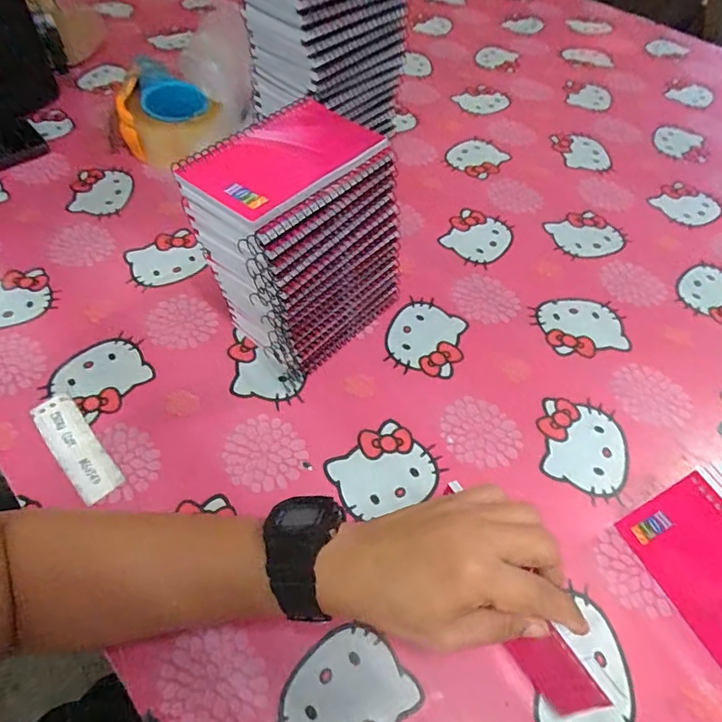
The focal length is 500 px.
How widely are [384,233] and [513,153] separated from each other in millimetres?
351

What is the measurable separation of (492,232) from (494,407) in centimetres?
23.0

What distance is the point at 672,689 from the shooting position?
0.319 meters

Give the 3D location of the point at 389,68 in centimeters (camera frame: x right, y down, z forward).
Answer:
(2.9, -30.4, 52.5)

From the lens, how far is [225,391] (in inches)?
17.08

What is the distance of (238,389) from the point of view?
1.426 ft

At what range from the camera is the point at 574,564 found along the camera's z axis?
1.187 ft

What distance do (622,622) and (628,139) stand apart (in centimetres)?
63.1

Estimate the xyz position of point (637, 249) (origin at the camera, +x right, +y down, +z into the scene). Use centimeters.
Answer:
(30.4, -12.2, 55.6)

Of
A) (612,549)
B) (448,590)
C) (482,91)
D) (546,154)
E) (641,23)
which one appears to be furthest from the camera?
(641,23)

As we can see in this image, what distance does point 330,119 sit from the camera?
1.244 ft

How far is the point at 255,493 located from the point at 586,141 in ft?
2.078

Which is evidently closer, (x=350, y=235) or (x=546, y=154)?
(x=350, y=235)

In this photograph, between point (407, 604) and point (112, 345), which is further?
point (112, 345)

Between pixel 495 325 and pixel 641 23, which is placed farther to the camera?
pixel 641 23

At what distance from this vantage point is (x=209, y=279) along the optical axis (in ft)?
1.648

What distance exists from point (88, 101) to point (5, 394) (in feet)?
1.532

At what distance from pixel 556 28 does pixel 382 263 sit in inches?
30.19

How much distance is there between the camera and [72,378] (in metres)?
0.436

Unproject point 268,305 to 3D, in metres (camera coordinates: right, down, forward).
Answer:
(-0.064, -0.038, 0.348)

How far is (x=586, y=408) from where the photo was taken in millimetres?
436

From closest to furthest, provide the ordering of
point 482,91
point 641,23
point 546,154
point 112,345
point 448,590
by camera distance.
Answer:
point 448,590 < point 112,345 < point 546,154 < point 482,91 < point 641,23

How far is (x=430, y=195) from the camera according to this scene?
60.0 cm
